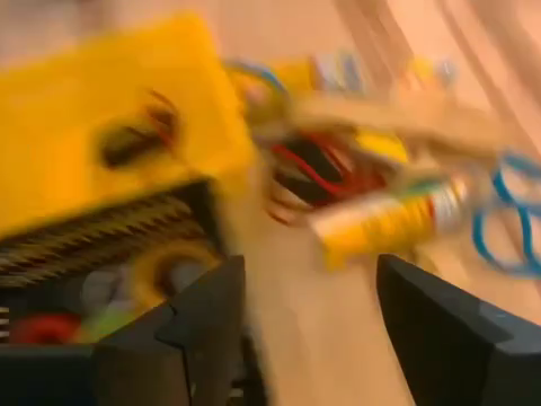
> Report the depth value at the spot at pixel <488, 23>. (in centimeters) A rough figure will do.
27 cm
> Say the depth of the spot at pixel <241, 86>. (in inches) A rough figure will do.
10 in
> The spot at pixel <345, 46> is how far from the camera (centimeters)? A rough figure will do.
28 cm
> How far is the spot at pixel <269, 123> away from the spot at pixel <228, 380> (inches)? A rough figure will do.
8 in
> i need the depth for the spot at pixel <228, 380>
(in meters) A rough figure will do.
0.09 m
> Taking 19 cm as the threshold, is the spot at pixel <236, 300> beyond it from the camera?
no
